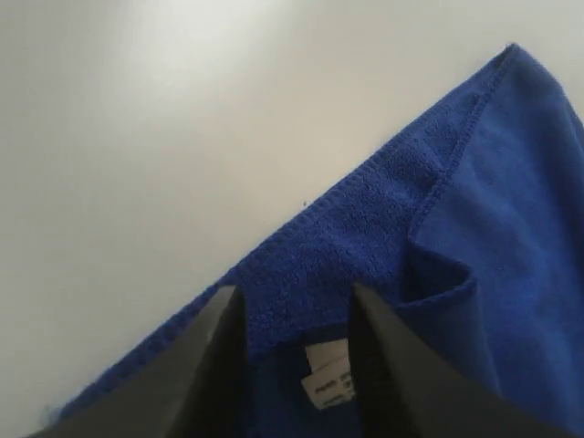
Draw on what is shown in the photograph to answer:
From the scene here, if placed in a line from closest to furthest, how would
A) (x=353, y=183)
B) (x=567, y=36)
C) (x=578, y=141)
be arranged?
(x=353, y=183) → (x=578, y=141) → (x=567, y=36)

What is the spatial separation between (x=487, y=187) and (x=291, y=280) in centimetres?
13.1

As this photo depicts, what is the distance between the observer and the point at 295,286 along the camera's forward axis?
0.152 meters

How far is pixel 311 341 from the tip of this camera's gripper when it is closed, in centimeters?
2.8

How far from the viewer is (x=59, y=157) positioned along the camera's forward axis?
0.465 ft

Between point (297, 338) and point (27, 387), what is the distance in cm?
7.4

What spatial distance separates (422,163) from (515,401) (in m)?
0.158

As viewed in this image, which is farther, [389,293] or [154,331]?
[389,293]

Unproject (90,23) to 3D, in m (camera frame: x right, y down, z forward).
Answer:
(-0.075, -0.066, 0.171)

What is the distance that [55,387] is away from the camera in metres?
0.113

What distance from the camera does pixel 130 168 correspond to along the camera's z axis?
151 millimetres

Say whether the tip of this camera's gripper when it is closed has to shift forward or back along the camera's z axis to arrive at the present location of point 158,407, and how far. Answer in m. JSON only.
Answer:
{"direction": "back", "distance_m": 0.053}

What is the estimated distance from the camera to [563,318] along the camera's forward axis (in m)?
0.213

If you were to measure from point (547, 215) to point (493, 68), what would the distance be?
101mm

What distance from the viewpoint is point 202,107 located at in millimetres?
178

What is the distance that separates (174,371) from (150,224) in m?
0.074

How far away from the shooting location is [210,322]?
9.6 centimetres

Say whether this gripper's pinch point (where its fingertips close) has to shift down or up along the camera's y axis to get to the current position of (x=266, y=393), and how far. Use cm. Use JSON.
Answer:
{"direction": "down", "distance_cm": 2.6}

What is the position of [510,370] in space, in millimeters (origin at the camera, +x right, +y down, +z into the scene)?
(88, 68, 181)

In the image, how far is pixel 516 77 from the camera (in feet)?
0.929

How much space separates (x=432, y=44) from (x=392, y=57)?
0.143 feet

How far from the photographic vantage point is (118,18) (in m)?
0.179

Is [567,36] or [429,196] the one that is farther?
[567,36]

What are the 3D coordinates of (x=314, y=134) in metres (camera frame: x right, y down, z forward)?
(0.011, -0.029, 0.199)

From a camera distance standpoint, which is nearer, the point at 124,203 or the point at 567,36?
the point at 124,203

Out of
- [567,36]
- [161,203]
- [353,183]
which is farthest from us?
[567,36]

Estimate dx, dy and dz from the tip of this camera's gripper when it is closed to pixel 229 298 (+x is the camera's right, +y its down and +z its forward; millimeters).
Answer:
(-17, -6, -3)
